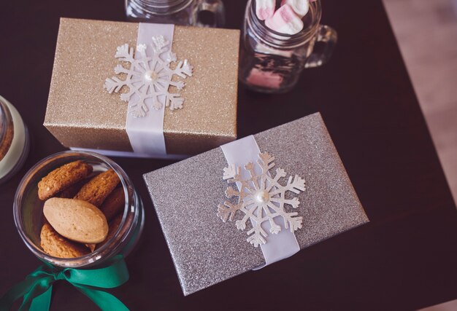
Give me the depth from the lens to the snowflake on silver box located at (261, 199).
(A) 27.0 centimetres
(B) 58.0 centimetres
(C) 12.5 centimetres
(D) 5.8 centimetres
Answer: B
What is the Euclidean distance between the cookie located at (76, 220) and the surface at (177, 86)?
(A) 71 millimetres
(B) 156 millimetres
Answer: B
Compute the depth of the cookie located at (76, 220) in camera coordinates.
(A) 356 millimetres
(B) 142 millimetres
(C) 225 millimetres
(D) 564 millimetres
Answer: D
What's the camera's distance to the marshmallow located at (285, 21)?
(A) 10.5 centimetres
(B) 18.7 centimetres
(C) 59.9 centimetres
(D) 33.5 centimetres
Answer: C
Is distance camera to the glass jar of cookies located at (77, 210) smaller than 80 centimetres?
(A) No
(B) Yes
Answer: B
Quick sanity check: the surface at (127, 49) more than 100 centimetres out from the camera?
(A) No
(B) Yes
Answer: A
